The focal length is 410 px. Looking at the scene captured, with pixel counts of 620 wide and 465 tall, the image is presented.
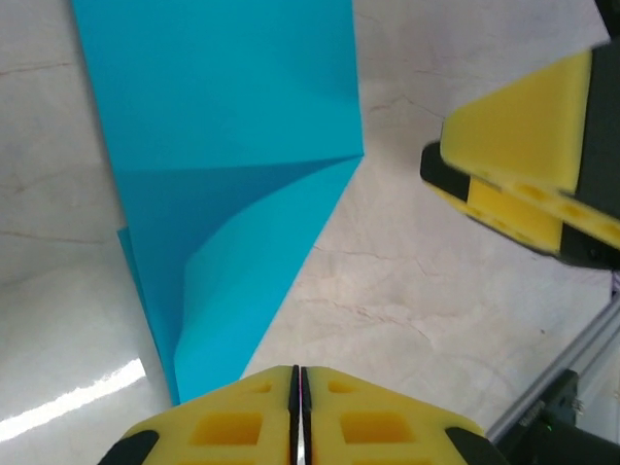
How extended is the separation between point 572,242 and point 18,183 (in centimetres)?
18.8

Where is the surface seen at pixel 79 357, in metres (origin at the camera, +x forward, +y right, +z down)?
(0.119, -0.070, 0.038)

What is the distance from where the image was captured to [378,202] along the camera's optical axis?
0.202 m

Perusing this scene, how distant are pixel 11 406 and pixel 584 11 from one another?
474mm

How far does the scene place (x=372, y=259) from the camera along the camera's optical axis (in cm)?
20.4

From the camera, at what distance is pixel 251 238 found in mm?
154

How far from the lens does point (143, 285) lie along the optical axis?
129 millimetres

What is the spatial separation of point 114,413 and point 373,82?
17.1cm

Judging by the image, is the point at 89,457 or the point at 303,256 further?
the point at 303,256

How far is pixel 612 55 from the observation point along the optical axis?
97mm

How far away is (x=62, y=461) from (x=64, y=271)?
2.29 inches

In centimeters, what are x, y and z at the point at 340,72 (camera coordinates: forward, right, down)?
(17.7, 1.3, -7.0)

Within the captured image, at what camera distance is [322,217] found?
0.584 ft

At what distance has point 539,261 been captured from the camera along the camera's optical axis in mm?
347

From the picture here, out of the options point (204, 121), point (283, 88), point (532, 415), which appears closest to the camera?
point (204, 121)

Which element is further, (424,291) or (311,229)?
(424,291)

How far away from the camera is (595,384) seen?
1.632 feet
